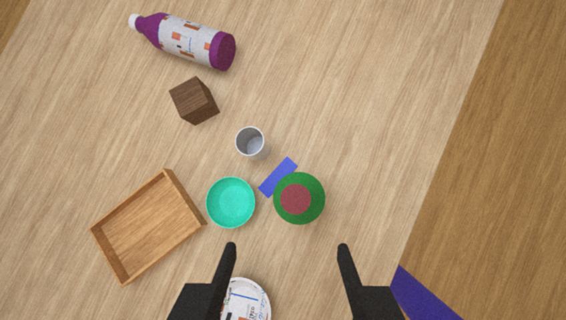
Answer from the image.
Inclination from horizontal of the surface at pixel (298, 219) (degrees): 62°
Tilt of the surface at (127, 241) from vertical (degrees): 90°
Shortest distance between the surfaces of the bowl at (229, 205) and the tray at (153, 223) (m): 0.019 m
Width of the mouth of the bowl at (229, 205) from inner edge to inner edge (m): 0.078 m
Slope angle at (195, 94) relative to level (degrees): 0°
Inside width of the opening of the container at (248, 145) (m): 0.041 m
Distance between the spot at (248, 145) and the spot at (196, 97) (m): 0.112 m
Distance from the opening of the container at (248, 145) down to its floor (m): 0.059 m
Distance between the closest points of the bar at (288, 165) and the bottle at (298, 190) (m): 0.010 m
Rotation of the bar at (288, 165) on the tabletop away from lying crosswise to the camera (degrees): 47°
